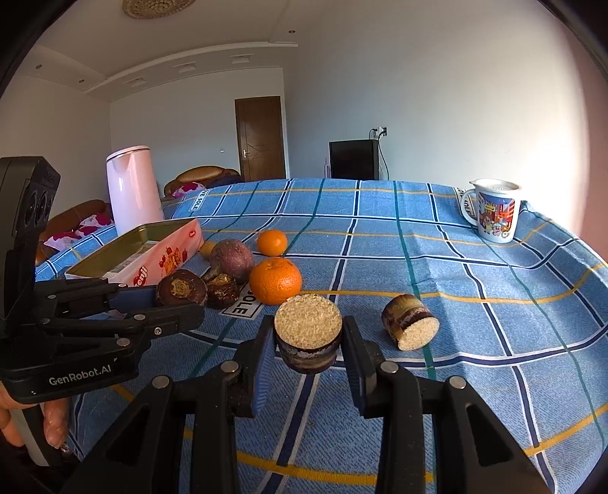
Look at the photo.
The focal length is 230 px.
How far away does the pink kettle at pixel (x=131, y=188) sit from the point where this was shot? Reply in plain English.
The camera is separated from the pink kettle at pixel (x=131, y=188) by 39.7 cm.
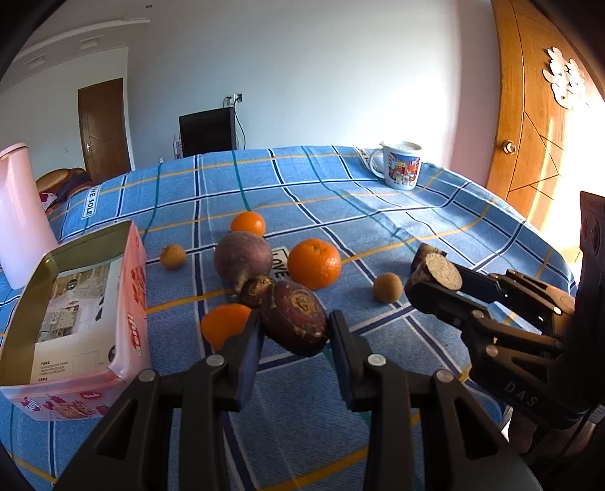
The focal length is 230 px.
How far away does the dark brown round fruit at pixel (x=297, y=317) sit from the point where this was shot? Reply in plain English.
The camera is separated from the dark brown round fruit at pixel (x=297, y=317) by 10.2 cm.
